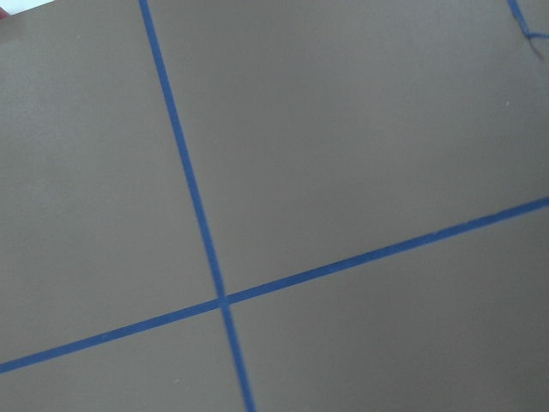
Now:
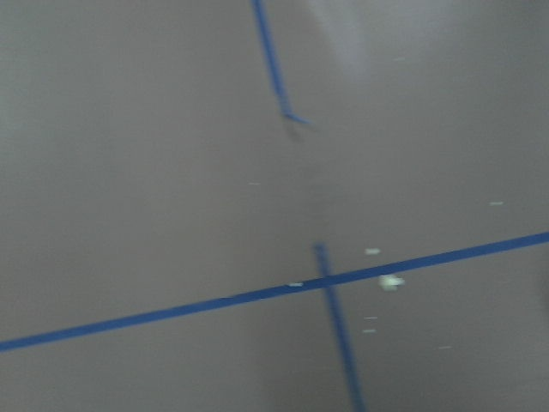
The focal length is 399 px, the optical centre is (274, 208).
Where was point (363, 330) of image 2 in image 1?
out of view
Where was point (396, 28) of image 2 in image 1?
out of view
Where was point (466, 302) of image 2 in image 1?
out of view
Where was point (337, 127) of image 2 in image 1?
out of view
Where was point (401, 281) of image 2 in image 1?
out of view
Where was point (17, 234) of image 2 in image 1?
[259, 188]
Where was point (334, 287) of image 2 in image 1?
out of view
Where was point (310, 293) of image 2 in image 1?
out of view
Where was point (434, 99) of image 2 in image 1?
out of view
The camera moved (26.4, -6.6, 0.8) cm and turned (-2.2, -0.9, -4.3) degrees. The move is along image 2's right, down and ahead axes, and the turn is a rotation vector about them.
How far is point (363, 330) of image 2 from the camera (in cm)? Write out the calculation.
Same point in image 1: out of view, so can't triangulate
Depth ~ 39.4 cm
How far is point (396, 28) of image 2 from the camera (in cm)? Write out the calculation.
Same point in image 1: out of view, so can't triangulate
Depth ~ 42.3 cm
